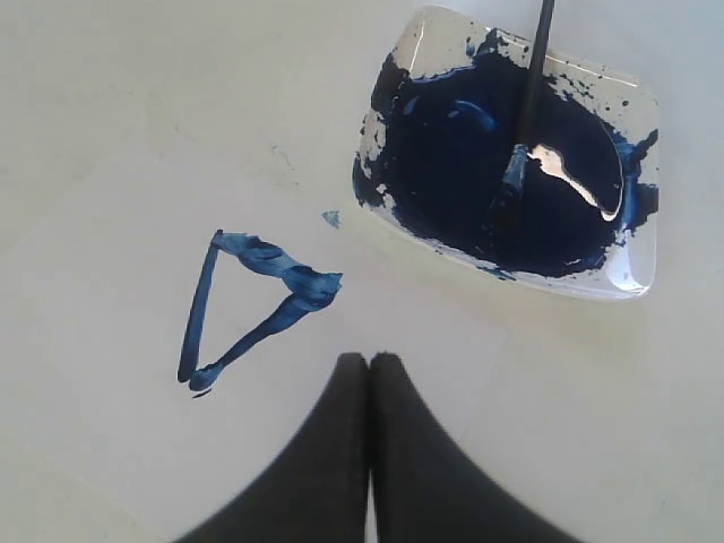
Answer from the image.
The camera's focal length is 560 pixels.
Operator: i need the depth for the spot at (493,255)
(in cm)
Robot: 39.8
Operator: Now find how far the spot at (453,395) is from the spot at (105,295). (in cm)
Robot: 22.5
Operator: Please report how much more distance separates the camera from the spot at (227,134) than from the spot at (453,395). (in cm)
Robot: 6.2
Operator: From this vantage point, how far off is the spot at (498,268)? (in cm)
Robot: 38.8
Operator: Distance of the spot at (412,177) from the lens? (in cm)
Robot: 42.0
